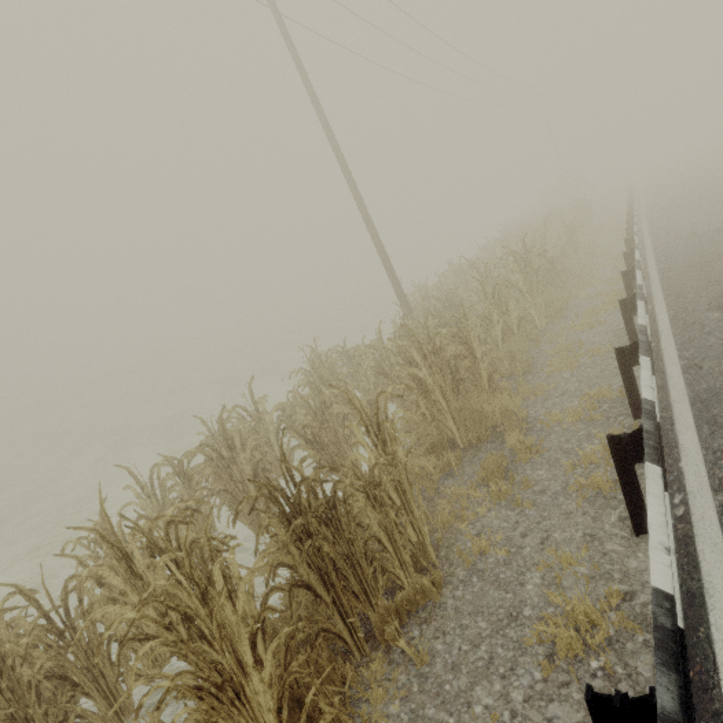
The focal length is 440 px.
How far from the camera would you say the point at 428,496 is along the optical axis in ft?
17.4

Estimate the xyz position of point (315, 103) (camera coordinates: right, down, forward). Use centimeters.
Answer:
(-133, -758, 1273)

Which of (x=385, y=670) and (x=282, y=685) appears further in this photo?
(x=385, y=670)

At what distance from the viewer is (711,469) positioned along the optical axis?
3.65 m

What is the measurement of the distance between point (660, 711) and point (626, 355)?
3965 mm

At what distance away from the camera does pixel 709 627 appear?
2.56 meters

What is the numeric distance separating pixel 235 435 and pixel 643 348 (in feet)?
17.3

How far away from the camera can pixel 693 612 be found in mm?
2711

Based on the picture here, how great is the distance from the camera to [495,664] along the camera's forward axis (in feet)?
10.0

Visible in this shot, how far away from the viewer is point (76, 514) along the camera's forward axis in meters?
12.2

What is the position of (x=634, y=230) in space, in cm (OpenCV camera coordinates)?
(735, -354, 1135)

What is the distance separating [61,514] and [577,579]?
13980 mm

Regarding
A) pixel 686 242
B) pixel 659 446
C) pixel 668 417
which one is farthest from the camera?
pixel 686 242

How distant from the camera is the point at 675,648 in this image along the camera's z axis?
5.79ft

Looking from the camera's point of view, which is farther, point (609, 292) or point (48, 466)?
point (48, 466)

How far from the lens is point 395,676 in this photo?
3.29m

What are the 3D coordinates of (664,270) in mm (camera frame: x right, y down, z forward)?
(7042, -2131, 9779)

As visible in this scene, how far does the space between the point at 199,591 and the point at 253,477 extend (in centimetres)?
384

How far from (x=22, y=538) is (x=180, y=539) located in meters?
11.8

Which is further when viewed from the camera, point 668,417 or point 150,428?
point 150,428

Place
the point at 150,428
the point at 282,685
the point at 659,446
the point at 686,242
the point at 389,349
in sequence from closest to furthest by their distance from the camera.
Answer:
the point at 282,685
the point at 659,446
the point at 389,349
the point at 686,242
the point at 150,428
